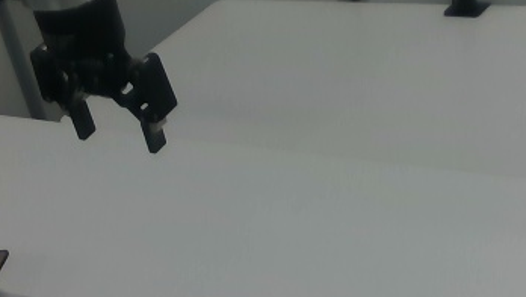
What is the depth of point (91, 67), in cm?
87.0
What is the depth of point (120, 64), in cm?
85.3
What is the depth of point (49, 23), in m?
0.819
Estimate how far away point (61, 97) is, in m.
0.929
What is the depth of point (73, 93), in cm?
89.8
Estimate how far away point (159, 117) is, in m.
0.865
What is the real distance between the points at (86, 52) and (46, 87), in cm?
10.8
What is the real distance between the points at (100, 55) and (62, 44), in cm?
3.5
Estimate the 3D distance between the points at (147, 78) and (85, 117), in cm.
13.3
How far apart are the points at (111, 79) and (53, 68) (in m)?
0.079
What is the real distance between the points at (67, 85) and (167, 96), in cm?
10.4
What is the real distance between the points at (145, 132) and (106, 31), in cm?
10.8
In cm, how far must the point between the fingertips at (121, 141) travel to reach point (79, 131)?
4.6
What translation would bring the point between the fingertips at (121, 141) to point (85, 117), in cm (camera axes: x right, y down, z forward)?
-3.9, -2.6, 1.1
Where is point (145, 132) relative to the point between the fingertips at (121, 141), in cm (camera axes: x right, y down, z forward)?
3.1, -0.6, -4.5
